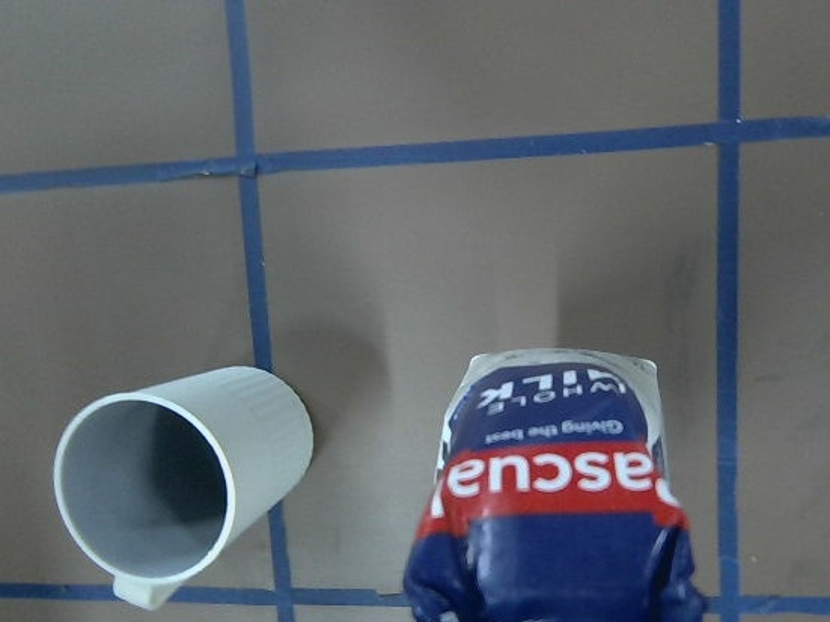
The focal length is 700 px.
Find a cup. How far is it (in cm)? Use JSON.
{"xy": [169, 467], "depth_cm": 36.1}
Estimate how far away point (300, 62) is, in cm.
35.0
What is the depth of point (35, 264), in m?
0.386
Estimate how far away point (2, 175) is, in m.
0.381
